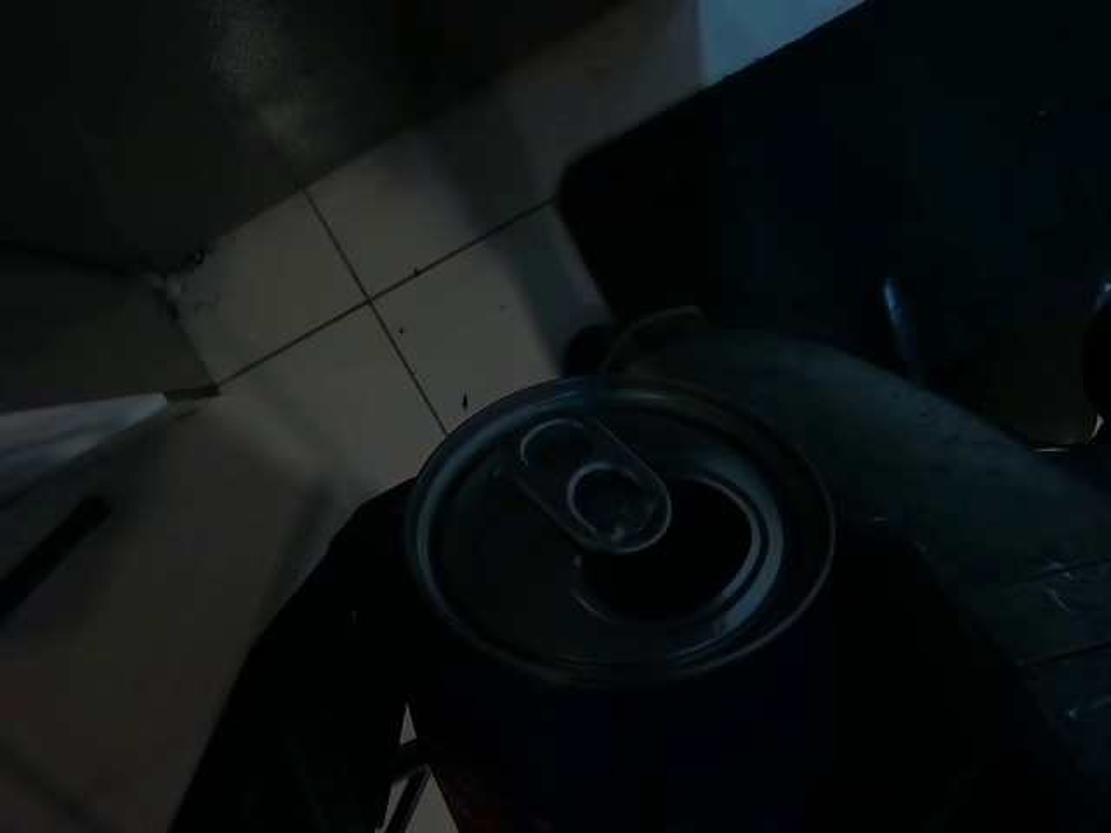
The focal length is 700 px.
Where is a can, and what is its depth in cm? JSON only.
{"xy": [615, 538], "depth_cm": 7.4}
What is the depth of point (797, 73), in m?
0.518
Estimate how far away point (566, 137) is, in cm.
52.1
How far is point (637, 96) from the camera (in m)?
0.516
